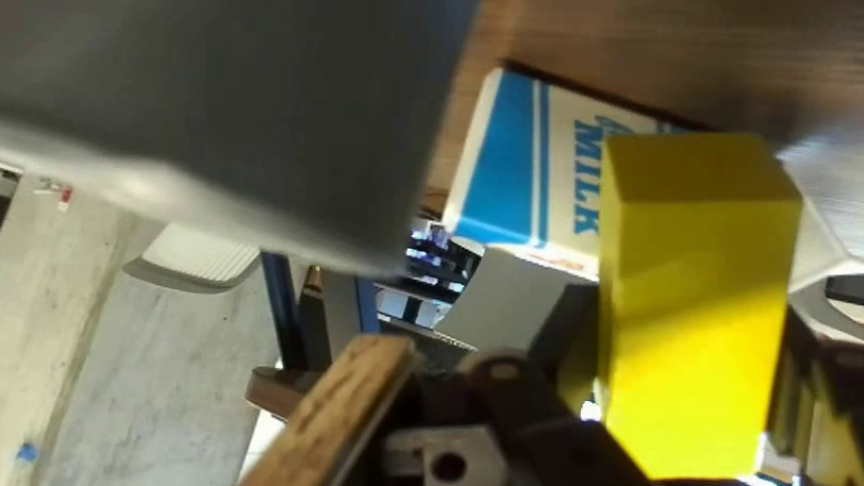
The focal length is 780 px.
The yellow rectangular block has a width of 3cm.
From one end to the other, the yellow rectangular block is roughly 7cm.
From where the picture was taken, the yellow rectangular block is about 14cm away.
